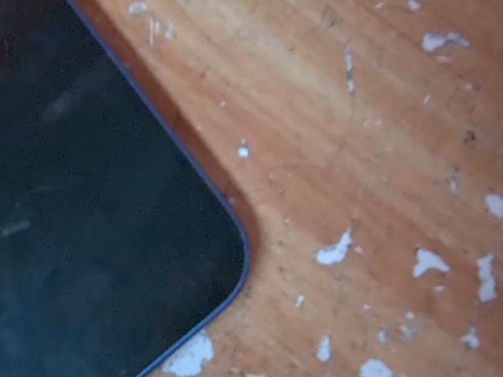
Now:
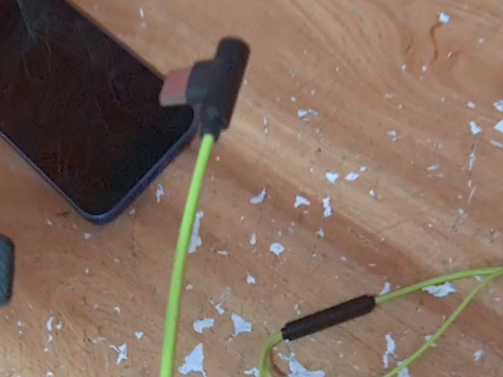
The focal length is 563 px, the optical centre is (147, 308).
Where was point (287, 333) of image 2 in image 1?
out of view
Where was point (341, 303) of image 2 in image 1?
out of view
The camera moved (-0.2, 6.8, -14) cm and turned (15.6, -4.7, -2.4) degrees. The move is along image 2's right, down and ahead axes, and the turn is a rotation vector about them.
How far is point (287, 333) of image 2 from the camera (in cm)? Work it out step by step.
Match in image 1: out of view, so can't triangulate
Depth ~ 22.5 cm
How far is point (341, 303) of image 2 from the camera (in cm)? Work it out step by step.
Match in image 1: out of view, so can't triangulate
Depth ~ 23.0 cm
